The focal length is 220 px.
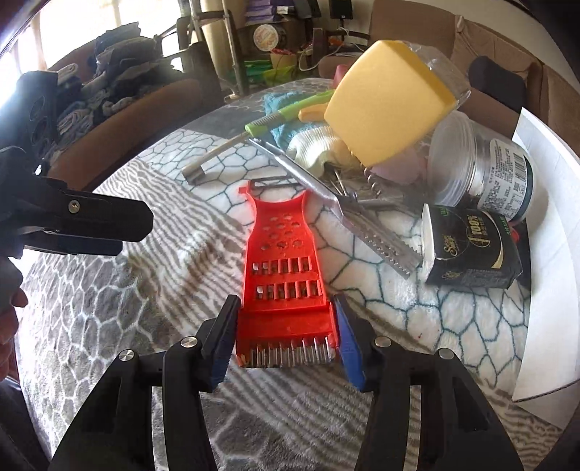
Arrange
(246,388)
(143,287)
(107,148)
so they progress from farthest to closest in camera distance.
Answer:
(107,148)
(143,287)
(246,388)

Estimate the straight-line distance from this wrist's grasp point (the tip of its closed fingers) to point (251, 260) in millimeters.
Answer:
33

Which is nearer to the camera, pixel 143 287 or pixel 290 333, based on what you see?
pixel 290 333

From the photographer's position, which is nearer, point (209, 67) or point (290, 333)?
point (290, 333)

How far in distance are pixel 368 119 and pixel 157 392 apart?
0.703 ft

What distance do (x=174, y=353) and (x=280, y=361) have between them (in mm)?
49

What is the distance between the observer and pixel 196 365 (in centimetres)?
6.7

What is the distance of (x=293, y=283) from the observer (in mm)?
124

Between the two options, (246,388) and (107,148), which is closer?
(246,388)

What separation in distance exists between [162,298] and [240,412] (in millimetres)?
89

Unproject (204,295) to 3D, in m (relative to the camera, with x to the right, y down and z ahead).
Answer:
(-0.051, 0.035, 0.133)

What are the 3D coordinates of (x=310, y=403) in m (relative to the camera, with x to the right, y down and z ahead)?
(0.013, 0.082, 0.090)

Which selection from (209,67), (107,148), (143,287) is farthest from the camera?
(209,67)

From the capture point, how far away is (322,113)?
7.34 inches

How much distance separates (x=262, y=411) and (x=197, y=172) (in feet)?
0.674

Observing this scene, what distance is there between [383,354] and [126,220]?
11.4cm

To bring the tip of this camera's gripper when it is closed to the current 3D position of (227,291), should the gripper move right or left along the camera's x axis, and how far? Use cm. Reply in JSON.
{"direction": "left", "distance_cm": 3.7}

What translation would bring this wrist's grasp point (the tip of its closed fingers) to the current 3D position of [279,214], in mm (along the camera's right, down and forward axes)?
(-5, -55, 34)

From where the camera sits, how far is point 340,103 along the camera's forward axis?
129mm

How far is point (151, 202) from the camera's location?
0.200 meters

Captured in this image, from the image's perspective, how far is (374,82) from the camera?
0.323 ft

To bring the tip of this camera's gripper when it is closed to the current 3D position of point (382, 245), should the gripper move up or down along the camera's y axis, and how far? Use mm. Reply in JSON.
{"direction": "up", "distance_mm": 33}

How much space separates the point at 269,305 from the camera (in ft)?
0.375

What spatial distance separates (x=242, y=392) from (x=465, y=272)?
0.467ft

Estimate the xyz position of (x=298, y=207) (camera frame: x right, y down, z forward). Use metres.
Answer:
(0.010, -0.025, 0.167)

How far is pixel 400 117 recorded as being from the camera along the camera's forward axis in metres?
0.103

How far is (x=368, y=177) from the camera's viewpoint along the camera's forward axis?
0.516ft
